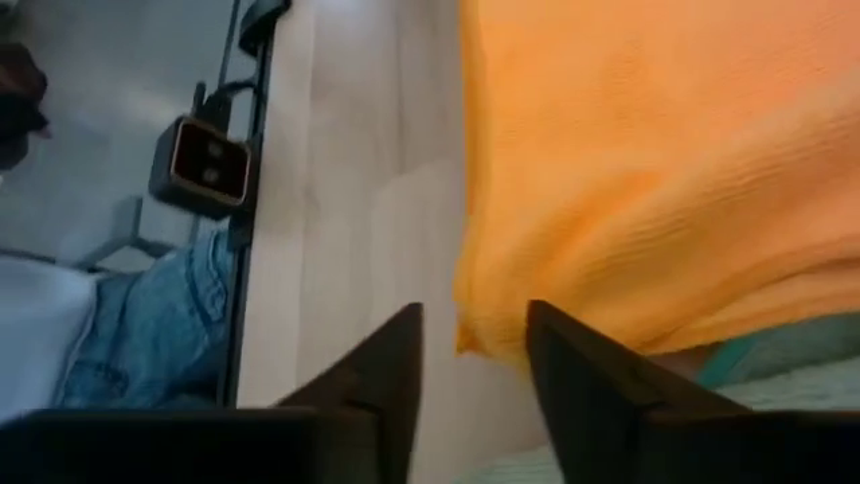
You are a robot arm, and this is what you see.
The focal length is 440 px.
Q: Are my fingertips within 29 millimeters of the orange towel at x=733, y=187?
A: No.
